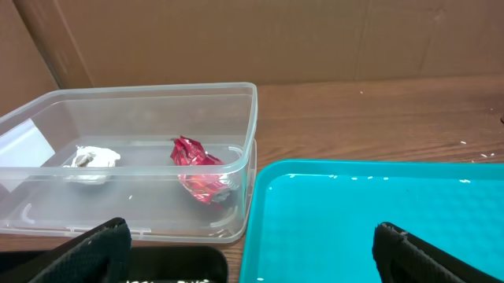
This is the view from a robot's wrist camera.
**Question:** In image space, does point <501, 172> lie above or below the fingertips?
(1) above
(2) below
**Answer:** (1)

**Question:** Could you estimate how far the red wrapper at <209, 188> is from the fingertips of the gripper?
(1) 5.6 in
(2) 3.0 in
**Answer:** (1)

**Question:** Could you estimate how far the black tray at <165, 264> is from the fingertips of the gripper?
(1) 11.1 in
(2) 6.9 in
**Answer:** (2)

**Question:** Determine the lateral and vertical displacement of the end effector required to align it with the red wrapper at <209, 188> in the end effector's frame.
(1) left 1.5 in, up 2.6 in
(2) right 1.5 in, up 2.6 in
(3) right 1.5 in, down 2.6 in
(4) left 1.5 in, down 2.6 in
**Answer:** (4)

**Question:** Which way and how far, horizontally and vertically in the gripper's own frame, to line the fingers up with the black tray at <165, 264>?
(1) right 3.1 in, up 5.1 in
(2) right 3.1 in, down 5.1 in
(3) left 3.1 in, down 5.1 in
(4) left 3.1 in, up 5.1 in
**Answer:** (3)

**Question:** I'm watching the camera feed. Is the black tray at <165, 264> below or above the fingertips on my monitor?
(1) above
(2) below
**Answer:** (2)

